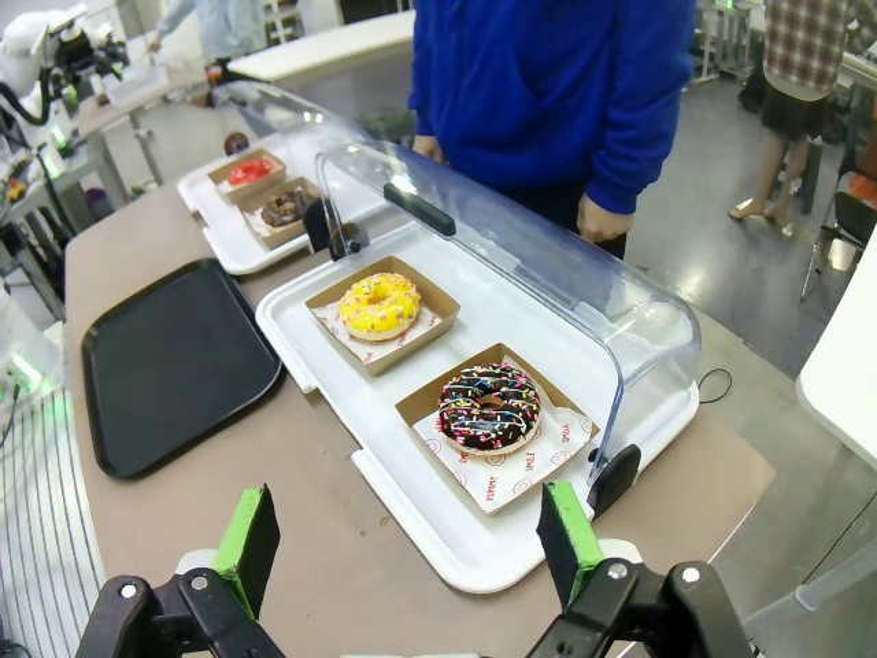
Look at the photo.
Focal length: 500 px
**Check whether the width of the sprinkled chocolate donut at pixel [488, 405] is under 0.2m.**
Yep.

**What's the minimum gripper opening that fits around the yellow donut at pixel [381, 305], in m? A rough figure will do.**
I'd say 0.09m.

